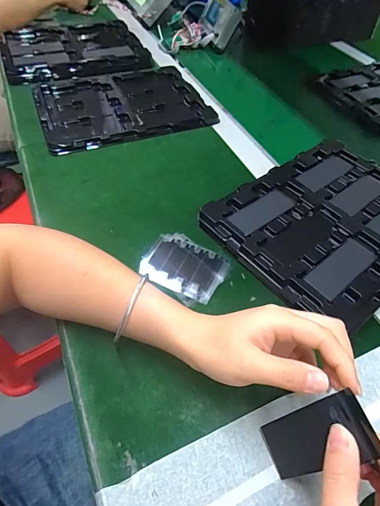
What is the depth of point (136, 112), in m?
0.596
